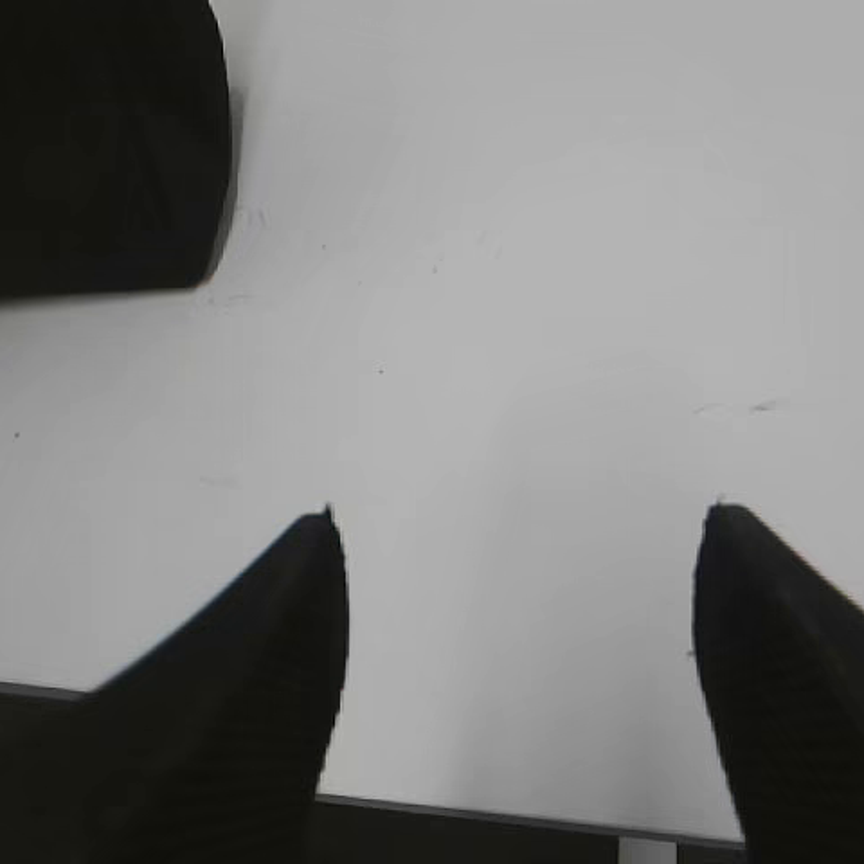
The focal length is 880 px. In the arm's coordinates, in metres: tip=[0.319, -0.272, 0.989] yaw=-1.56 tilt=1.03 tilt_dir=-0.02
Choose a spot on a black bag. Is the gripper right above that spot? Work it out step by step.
Black bag: at (92, 143)
Where the gripper would land: (486, 843)
Gap right in the image ≈ -0.163 m
Gap up in the image ≈ 0.246 m
Image right, in the arm's axes = (cos(yaw), sin(yaw)) = (cos(-1.56), sin(-1.56)) = (0.011, -1.000)
Image up, in the arm's axes = (-sin(yaw), cos(yaw)) = (1.000, 0.011)
Move = gap right × image right + gap up × image up = -0.163 × (0.011, -1.000) + 0.246 × (1.000, 0.011) = (0.244, 0.166) m
Target = tip + move = (0.319, -0.272) + (0.244, 0.166) = (0.563, -0.106) m
Distance to move = √(0.244² + 0.166²) = 0.295 m
Lined up (within 0.02 m)? 0.295 ≥ 0.02, so no
